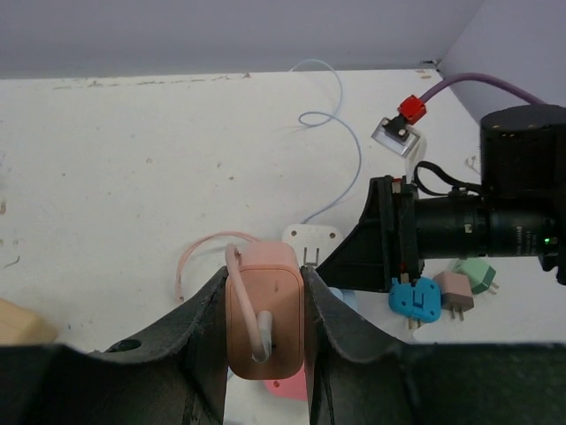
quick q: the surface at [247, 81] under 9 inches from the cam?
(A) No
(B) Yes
(A) No
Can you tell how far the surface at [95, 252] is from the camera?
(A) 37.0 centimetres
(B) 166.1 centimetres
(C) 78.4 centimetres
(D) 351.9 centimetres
(A) 37.0 centimetres
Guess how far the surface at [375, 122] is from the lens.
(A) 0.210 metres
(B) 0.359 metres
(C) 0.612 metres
(C) 0.612 metres
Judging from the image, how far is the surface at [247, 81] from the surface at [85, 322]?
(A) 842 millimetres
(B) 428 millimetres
(B) 428 millimetres
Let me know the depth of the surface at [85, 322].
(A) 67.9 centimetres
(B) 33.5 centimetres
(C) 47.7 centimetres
(B) 33.5 centimetres
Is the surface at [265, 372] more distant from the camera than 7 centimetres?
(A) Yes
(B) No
(A) Yes
